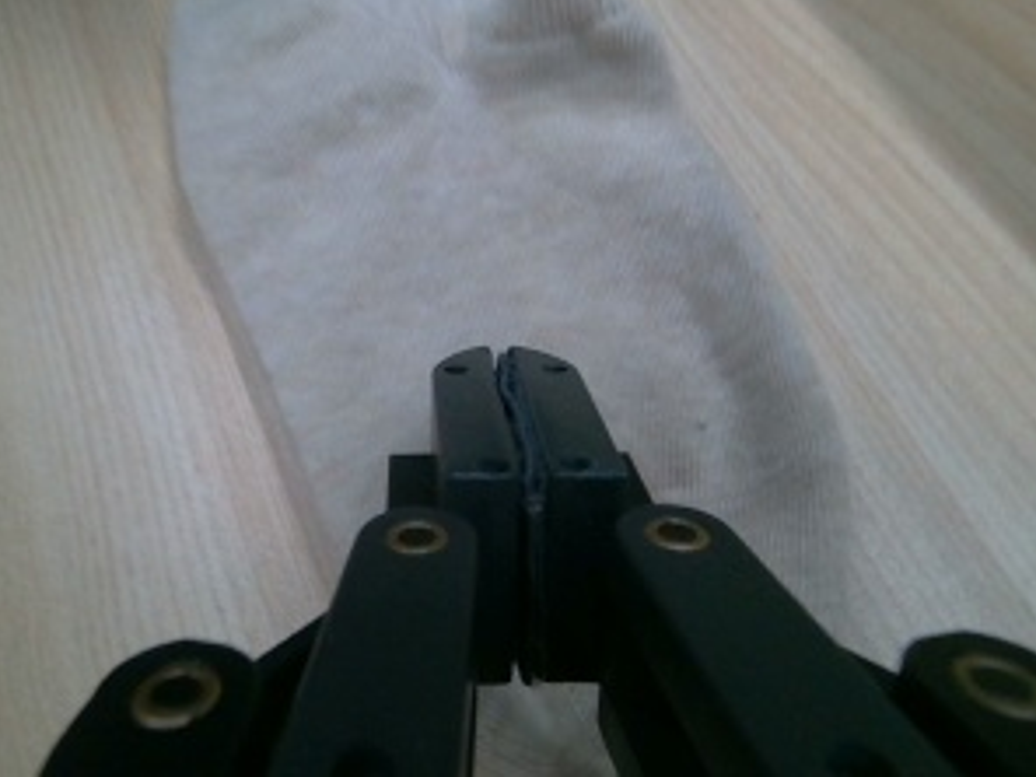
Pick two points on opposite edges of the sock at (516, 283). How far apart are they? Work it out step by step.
True size ≈ 9.1 cm
Edges: (270, 379), (740, 196)
Size in the image = √((740 - 270)² + (379 - 196)²) = 504 px
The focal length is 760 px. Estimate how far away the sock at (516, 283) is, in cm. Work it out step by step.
Depth = focal length · true size / size in the image = 760 · 9.1 / 504 = 13.7 cm
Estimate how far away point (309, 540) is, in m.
0.123
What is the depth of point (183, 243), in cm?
14.8
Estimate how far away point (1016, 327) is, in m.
0.125
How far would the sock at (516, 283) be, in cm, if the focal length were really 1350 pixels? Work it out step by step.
Depth = focal length · true size / size in the image = 1350 · 9.1 / 504 = 24.4 cm
